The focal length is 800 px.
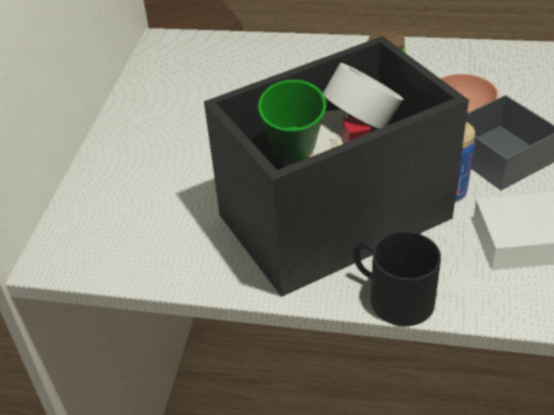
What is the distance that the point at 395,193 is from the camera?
111.5 centimetres

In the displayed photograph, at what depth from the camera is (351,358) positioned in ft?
7.10

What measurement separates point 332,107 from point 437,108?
206 millimetres

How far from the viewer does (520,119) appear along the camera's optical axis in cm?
133.2

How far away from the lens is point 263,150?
1.20m

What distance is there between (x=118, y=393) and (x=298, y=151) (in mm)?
864

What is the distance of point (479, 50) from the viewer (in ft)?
5.13

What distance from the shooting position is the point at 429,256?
42.51 inches

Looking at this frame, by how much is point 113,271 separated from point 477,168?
0.60 metres

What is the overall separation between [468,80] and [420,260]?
0.46m

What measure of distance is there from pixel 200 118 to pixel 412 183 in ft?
1.58

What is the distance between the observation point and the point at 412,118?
1052 millimetres

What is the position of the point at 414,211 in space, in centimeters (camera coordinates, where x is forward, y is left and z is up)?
(116.4, -19.9, -0.6)

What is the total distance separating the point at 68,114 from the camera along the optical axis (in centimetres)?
134.7

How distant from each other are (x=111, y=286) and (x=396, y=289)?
41.6cm

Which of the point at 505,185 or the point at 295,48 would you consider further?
the point at 295,48

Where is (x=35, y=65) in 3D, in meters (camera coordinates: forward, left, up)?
(1.213, 0.373, 0.219)

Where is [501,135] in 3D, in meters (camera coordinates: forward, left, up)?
(1.361, -0.378, 0.121)

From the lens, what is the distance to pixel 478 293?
3.657 ft
